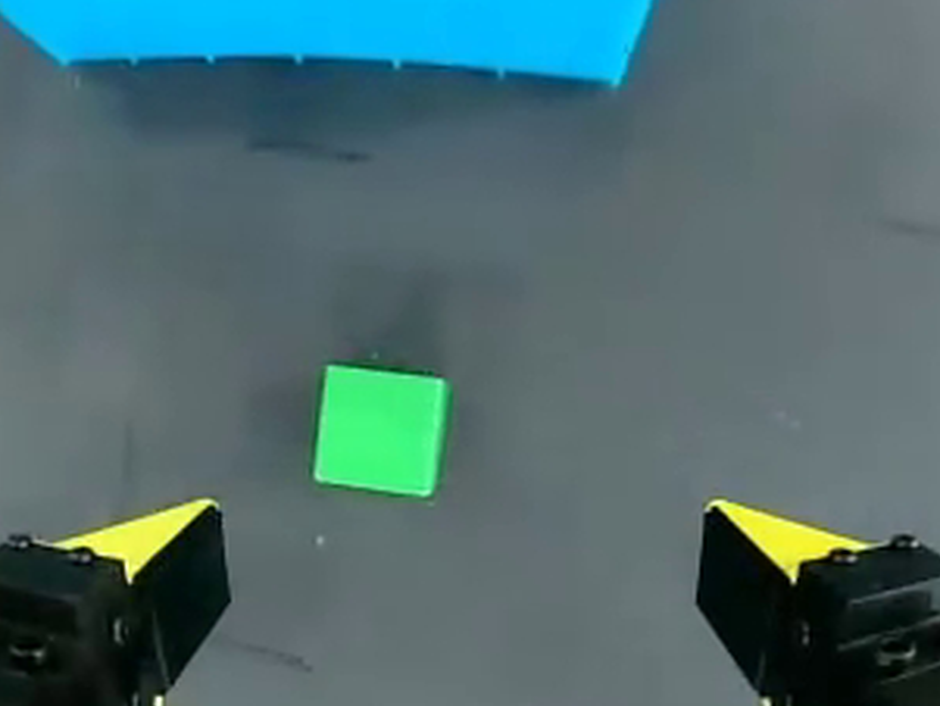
For the green cube at (x=379, y=413), is its width over 5 cm? Return JSON.
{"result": false}
What is the depth value of the green cube at (x=379, y=413) in centimeters? Return JSON.
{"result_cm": 15.7}
